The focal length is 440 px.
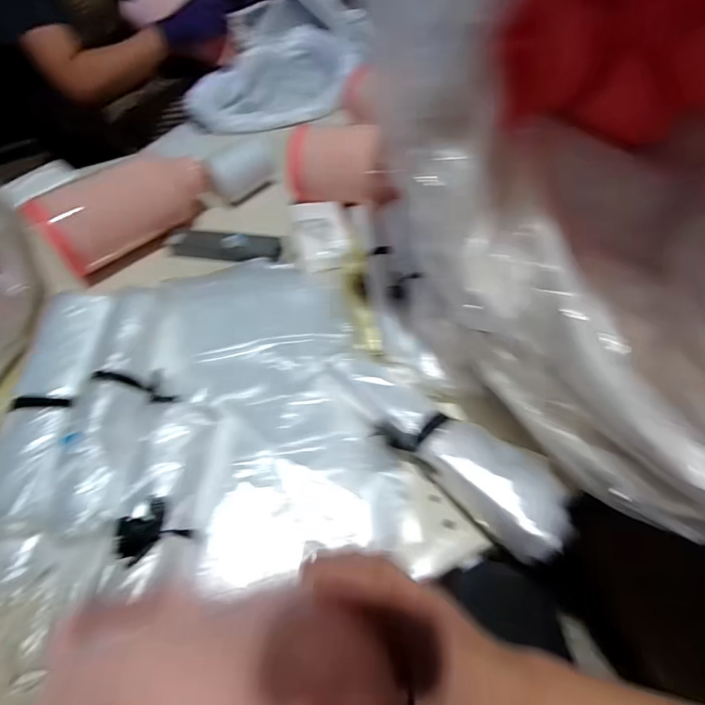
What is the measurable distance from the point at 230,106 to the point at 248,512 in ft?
3.082

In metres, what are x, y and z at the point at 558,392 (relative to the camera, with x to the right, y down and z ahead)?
(0.210, 0.040, 0.445)

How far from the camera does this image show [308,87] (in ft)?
3.503

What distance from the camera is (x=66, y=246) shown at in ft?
2.271

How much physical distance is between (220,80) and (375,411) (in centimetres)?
93.5

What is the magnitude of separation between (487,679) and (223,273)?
0.597 metres

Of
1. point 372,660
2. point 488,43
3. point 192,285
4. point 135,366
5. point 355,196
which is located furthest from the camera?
point 355,196

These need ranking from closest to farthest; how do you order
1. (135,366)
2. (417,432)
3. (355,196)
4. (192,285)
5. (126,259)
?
(417,432) → (135,366) → (192,285) → (126,259) → (355,196)

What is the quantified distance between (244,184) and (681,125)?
693 millimetres

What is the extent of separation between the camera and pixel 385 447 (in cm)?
54.3

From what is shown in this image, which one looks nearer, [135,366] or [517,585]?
[517,585]

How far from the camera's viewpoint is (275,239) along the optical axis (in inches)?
29.80

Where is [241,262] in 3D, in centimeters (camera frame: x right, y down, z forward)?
(-18.4, -15.1, 72.7)

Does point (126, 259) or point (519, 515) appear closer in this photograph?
point (519, 515)

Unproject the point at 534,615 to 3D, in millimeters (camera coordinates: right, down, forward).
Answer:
(179, 258, 443)

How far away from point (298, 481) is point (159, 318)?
1.004 ft

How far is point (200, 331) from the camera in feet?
2.089

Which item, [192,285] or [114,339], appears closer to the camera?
[114,339]

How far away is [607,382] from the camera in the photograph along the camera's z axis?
0.421 m

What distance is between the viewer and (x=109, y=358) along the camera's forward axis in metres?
0.554

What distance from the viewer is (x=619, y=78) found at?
48.4cm

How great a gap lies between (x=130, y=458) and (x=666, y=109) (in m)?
0.725

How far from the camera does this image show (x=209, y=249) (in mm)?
714
